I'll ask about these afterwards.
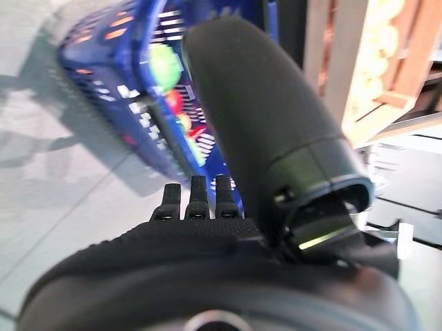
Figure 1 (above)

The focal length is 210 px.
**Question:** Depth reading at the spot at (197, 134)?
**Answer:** 61.6cm

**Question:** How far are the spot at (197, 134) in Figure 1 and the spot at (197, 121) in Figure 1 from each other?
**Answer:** 4.0cm

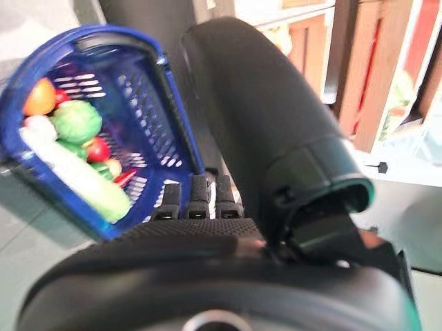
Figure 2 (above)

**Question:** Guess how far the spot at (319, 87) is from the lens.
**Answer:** 66.7cm

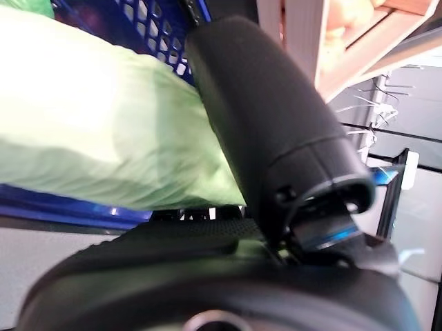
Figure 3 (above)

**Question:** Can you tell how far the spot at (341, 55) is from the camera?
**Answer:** 40.8cm

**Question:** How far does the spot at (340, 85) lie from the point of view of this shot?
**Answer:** 38.4cm

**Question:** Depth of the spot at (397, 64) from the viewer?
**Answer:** 43.8cm

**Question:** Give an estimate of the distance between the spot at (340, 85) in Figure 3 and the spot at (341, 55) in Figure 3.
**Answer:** 7.3cm

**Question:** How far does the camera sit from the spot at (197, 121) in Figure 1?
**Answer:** 62.1cm

